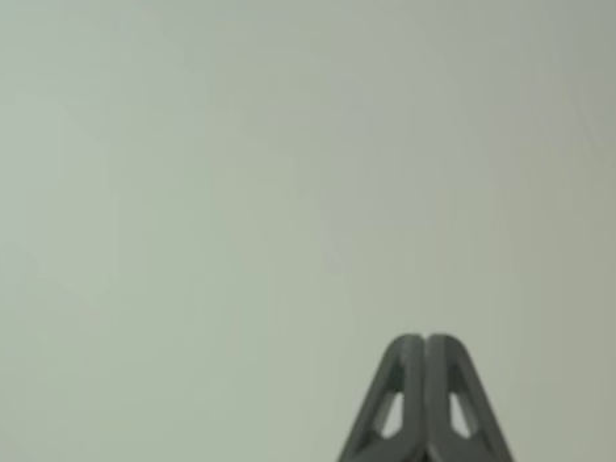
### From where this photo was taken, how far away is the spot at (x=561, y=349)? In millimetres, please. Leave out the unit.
685

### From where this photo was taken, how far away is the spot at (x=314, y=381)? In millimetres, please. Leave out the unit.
734

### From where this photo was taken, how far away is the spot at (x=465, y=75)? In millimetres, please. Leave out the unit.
611

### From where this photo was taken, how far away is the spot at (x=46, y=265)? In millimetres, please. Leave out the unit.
724

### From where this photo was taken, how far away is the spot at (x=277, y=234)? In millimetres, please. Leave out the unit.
684

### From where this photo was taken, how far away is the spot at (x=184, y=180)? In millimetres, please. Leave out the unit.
678

